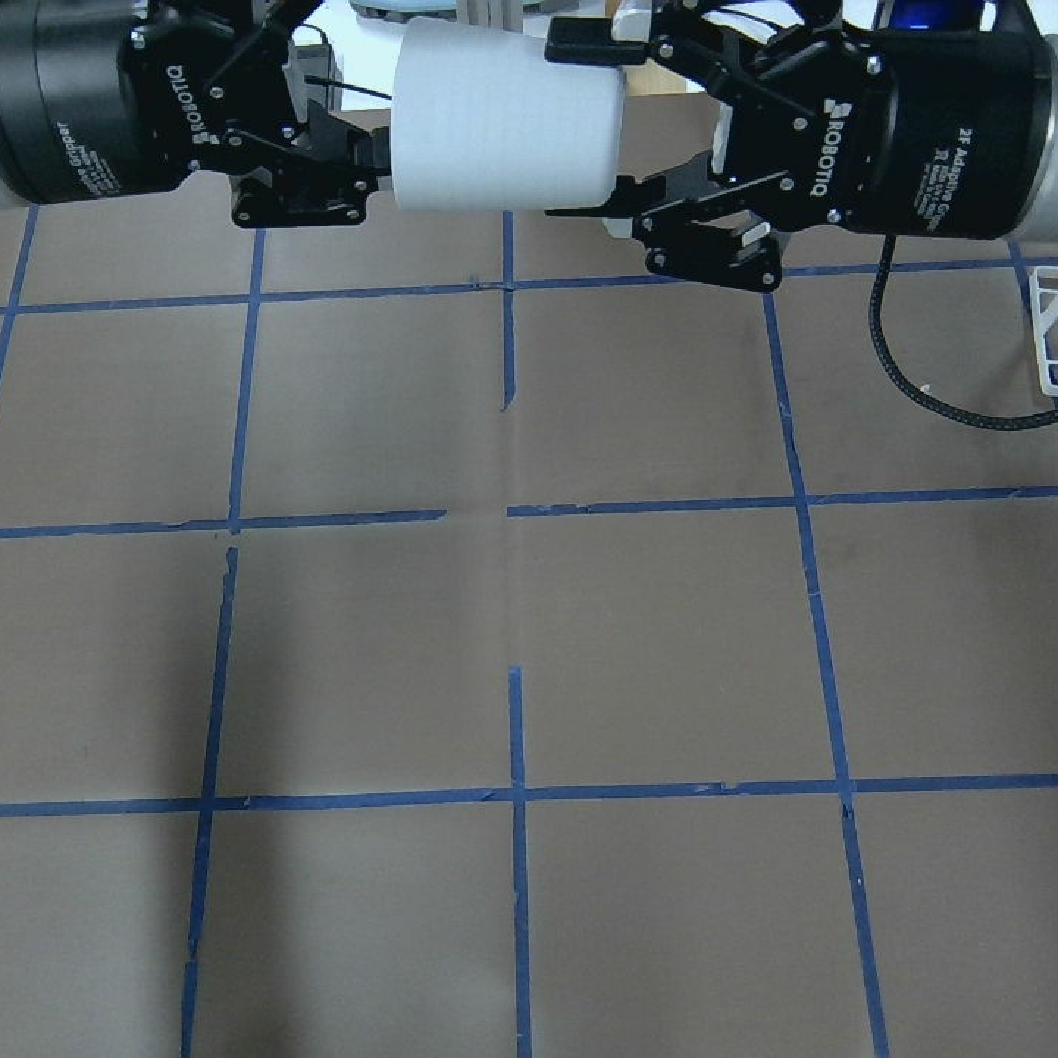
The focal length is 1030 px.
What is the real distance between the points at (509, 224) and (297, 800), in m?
0.577
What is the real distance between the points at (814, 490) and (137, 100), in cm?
65.8
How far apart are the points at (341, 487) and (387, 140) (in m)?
0.534
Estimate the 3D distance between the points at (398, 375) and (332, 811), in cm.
39.5
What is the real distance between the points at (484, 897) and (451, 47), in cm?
58.5
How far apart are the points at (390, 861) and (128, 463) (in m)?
0.429
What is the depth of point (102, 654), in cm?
85.0
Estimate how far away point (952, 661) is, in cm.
80.7
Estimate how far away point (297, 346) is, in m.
0.971
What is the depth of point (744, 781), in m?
0.779
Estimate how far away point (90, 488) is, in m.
0.914
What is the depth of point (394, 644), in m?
0.838
